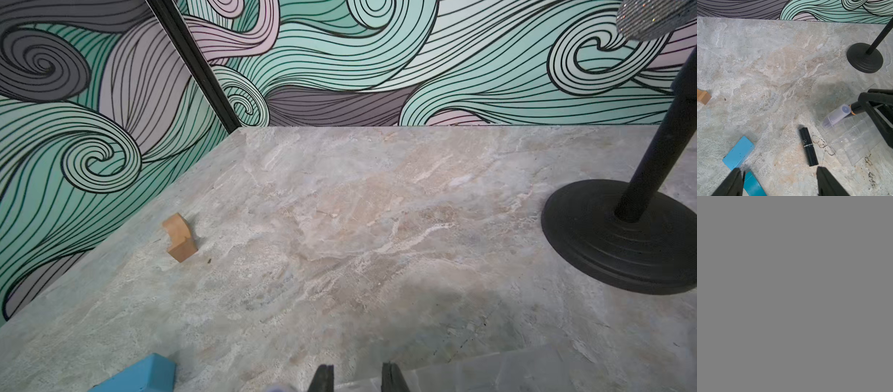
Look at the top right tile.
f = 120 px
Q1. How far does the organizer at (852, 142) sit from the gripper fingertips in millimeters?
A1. Approx. 258 mm

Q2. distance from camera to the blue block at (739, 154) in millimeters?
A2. Approx. 233 mm

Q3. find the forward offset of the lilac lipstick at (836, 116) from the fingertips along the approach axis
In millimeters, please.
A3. Approx. 143 mm

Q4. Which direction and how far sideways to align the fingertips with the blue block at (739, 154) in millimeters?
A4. Left by 78 mm

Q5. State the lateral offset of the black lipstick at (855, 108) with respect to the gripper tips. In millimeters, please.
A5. Right by 137 mm

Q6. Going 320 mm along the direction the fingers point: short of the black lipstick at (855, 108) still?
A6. Nope

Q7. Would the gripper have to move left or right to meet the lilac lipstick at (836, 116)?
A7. Right

